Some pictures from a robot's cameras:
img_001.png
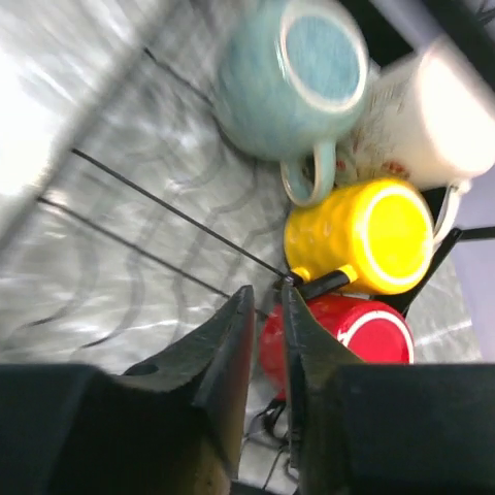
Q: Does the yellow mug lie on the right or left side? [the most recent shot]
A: Right
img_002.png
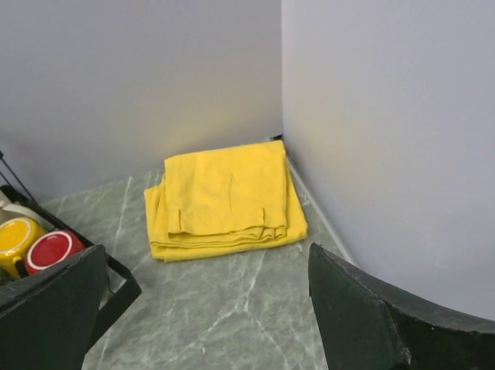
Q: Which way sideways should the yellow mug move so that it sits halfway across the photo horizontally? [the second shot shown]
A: Right
